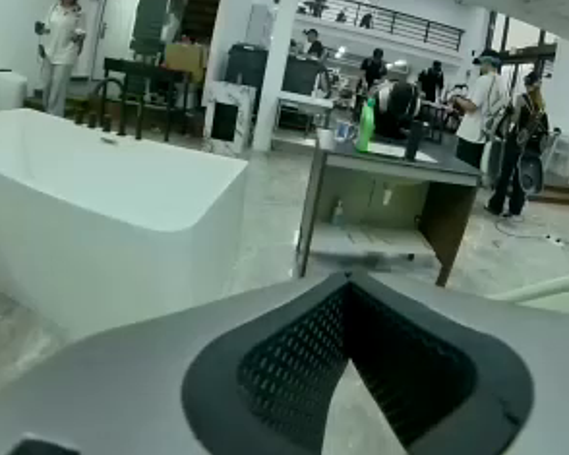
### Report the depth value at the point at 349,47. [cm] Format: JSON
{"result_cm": 395}

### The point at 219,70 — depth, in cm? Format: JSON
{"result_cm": 378}

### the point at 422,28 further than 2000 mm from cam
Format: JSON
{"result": true}

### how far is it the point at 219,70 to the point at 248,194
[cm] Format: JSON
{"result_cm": 238}

